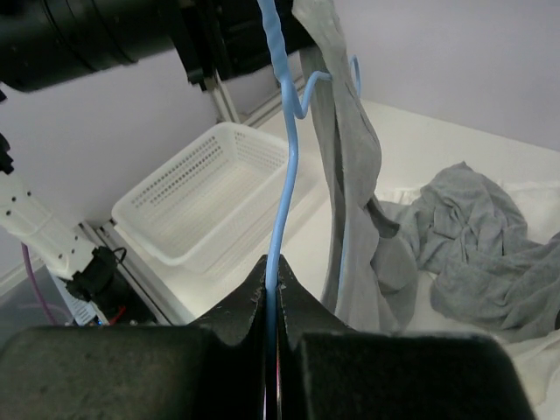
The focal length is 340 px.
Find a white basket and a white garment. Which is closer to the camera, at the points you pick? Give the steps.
White basket: pixel (195, 206), depth ≈ 81.0 cm
White garment: pixel (535, 358), depth ≈ 36.0 cm
Depths: 36.0 < 81.0
Closer: white garment
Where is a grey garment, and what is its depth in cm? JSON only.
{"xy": [496, 283], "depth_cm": 48.0}
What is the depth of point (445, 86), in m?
0.750
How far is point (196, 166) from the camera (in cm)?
81.7
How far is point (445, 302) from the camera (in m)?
0.508
